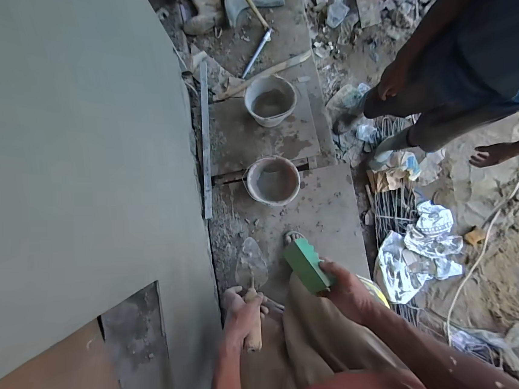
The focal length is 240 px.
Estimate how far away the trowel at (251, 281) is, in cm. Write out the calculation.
Edges: (251, 237), (251, 350)
Physical span: about 30.1 cm
Span in pixels = 350 - 237 = 113 px
Depth = focal length * physical span / span in pixels = 240 * 30.1 / 113 = 63.9 cm
